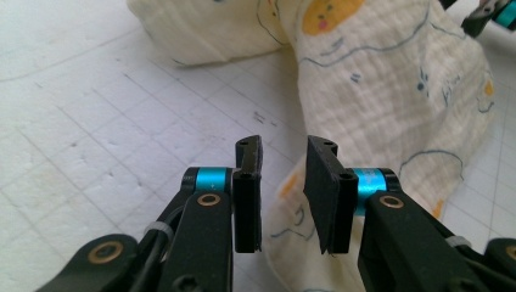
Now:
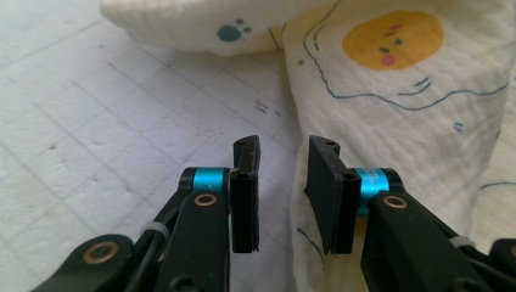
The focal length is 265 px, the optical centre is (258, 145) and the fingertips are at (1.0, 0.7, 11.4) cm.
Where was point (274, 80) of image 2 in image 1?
[270, 95]
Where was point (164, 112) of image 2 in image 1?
[173, 119]
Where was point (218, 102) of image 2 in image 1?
[221, 112]
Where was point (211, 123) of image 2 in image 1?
[214, 130]
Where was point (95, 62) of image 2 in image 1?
[113, 73]
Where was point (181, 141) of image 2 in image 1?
[188, 144]
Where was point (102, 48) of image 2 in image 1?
[119, 61]
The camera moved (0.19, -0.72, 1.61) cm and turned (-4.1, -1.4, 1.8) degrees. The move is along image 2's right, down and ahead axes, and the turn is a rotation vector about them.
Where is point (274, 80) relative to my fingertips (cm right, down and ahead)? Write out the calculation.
Match in image 1: (270, 95)
Lens distortion: small
Without the rotation = (270, 95) rotated by (4.1, 1.4, -1.8) degrees = (275, 75)
Parallax in y = 75 − 80 = -5 px, too small to triangulate
Estimated depth ≈ 14.8 cm
Right of the camera = (x − centre x) × depth ÷ focal length = (274 − 258) × 14.8 ÷ 265 = 0.9 cm
Down from the camera = (y − centre y) × depth ÷ focal length = (80 − 145) × 14.8 ÷ 265 = -3.6 cm
Offset = (right, down, depth) − fingertips = (0.9, -3.6, 14.8) − (1.0, 0.7, 11.4) = (-0.1, -4.3, 3.4) cm
Would the fingertips close on that exact spot? no
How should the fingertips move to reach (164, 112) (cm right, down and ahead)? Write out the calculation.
Match in image 1: (173, 119)
Lens distortion: small
Without the rotation = (173, 119) rotated by (4.1, 1.4, -1.8) degrees = (178, 103)
Parallax in x = 178 − 164 = 14 px
Pixels from centre = 178 − 258 = -80 px
Depth = (focal length × move right − pixels from centre × move ahead) ÷ parallax = (265 × 0.19 − (-80) × 1.61) ÷ 14 = (50.35 − (-128.8)) ÷ 14 = 179.15 ÷ 14 = 12.8 cm
Right of the camera = (x − centre x) × depth ÷ focal length = (164 − 258) × 12.8 ÷ 265 = -4.5 cm
Down from the camera = (y − centre y) × depth ÷ focal length = (112 − 145) × 12.8 ÷ 265 = -1.6 cm
Offset = (right, down, depth) − fingertips = (-4.5, -1.6, 12.8) − (1.0, 0.7, 11.4) = (-5.5, -2.3, 1.4) cm
Would the fingertips close on that exact spot? no
